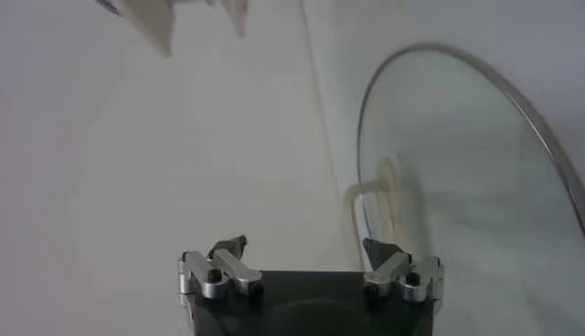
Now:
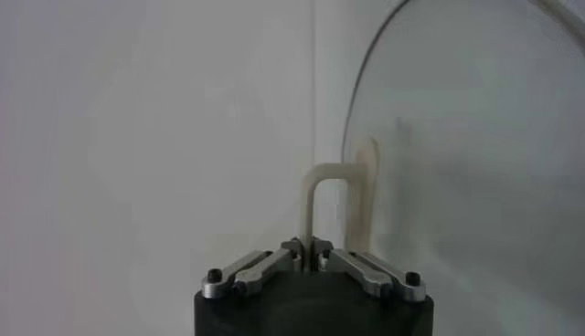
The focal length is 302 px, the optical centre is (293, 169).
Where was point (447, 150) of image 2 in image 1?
[433, 164]
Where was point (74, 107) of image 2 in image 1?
[134, 187]
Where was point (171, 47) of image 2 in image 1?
[206, 126]
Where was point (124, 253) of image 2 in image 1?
[182, 311]
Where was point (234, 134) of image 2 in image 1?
[265, 188]
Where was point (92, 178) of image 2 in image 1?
[151, 245]
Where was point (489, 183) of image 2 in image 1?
[465, 180]
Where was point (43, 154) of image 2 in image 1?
[111, 230]
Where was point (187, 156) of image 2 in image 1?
[228, 214]
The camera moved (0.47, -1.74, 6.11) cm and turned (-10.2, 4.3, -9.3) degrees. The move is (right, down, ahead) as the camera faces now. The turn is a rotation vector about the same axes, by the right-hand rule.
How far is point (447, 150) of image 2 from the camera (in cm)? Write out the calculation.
Same point in image 1: (433, 164)
Lens distortion: small
With the camera's turn undone = (433, 164) rotated by (10.2, -4.3, 9.3) degrees = (411, 131)
Shift in x = 411 − 447 = -36 px
Pixels from centre = 411 − 293 = 118 px
Depth = (focal length × move right − pixels from centre × move ahead) / shift = (302 × 0.47 − 118 × 6.11) / (-36) = (141.94 − 720.98) / (-36) = -579.04 / (-36) = 16.1 cm
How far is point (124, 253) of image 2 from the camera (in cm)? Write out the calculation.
Same point in image 1: (182, 311)
Lens distortion: small
With the camera's turn undone = (182, 311) rotated by (10.2, -4.3, 9.3) degrees = (146, 233)
Shift in x = 146 − 124 = 22 px
Pixels from centre = 146 − 293 = -147 px
Depth = (focal length × move right − pixels from centre × move ahead) / shift = (302 × 0.47 − (-147) × 6.11) / 22 = (141.94 − (-898.17)) / 22 = 1040.11 / 22 = 47.3 cm
